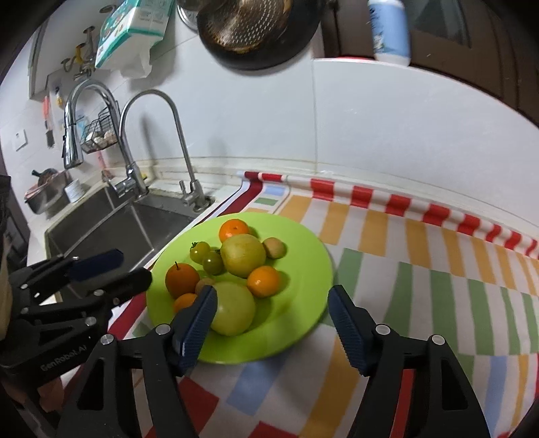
Q1. If the orange @ (x=264, y=280) and the sink faucet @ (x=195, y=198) were slid sideways until both sat on one line of sight from the camera, which would be hidden behind the other, the orange @ (x=264, y=280) or the sink faucet?
Options: the orange | the sink faucet
A1. the sink faucet

Q2. If the arm drove the camera straight at either of the sink faucet or the orange @ (x=264, y=280) at the same speed, which would leave more time to stop before impact?
Options: the sink faucet | the orange
A2. the sink faucet

